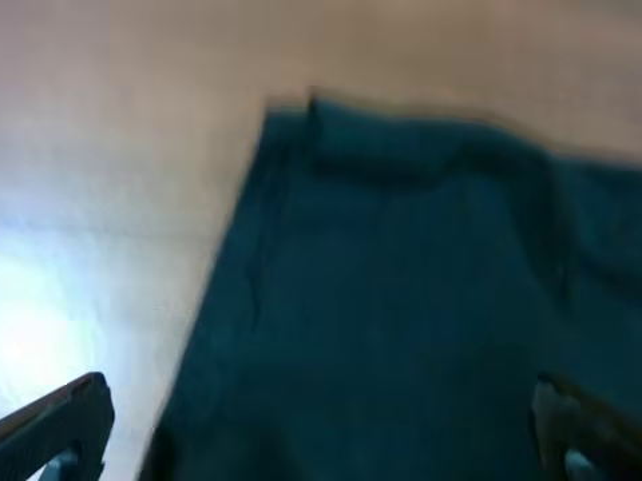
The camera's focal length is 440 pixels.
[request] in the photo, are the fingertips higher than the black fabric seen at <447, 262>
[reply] no
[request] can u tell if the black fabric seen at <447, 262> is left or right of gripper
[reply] right
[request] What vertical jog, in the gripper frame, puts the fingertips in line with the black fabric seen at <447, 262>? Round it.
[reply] 5 centimetres down
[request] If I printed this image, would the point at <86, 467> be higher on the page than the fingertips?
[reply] no
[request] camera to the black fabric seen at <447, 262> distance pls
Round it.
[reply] about 24 centimetres
